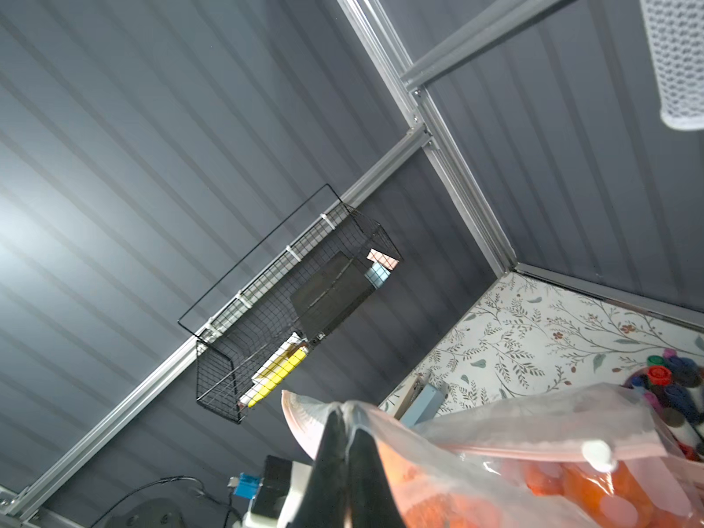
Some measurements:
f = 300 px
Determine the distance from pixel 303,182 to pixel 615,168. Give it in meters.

Roughly 0.481 meters in a straight line.

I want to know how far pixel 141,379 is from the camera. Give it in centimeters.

I'd estimate 55.2 centimeters.

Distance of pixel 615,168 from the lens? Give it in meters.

Roughly 0.394 meters from the viewpoint.

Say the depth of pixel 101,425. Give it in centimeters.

Approximately 53.3 centimeters.

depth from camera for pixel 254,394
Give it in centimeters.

Approximately 47.0 centimeters.

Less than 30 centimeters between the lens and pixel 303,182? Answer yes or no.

No

